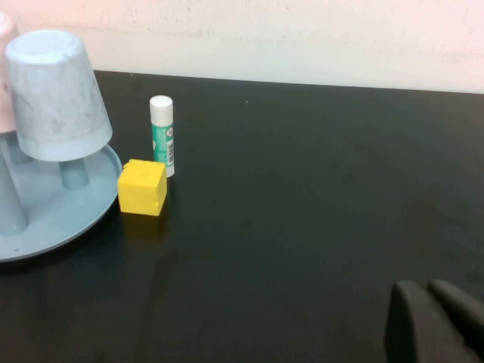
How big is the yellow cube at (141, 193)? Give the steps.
Physical span ≈ 4.1 cm
Edge pixels: (139, 213), (145, 161)
Span in pixels = √((145 − 139)² + (213 − 161)²) = 52 px
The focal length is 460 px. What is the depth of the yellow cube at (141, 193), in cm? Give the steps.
Distance from the camera = focal length × physical span ÷ span in pixels = 460 × 4.1 ÷ 52 = 36.3 cm
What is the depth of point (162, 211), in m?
0.356
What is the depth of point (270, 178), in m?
0.395
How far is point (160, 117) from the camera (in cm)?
35.6
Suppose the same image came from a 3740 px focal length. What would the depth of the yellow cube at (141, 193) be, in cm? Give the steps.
Distance from the camera = focal length × physical span ÷ span in pixels = 3740 × 4.1 ÷ 52 = 294.9 cm
